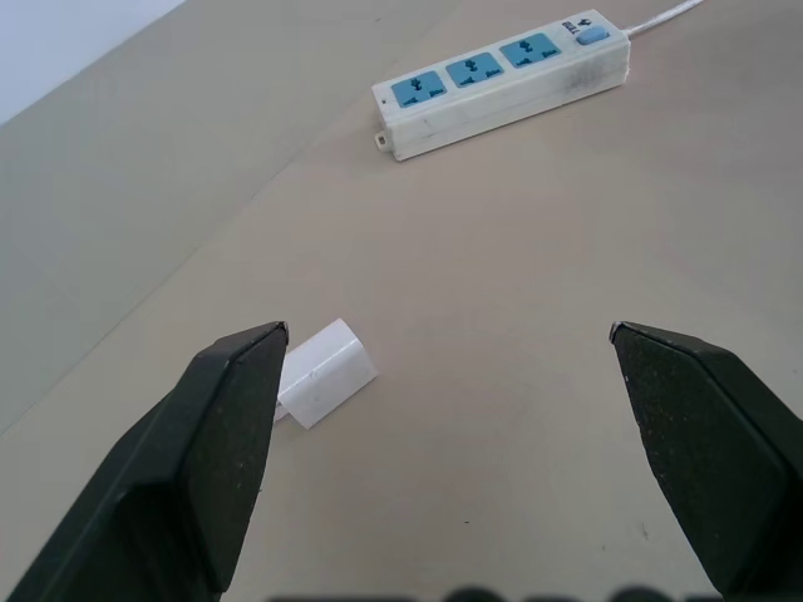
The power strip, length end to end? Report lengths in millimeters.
approx. 167 mm
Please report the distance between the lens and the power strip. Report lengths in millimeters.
approx. 321 mm
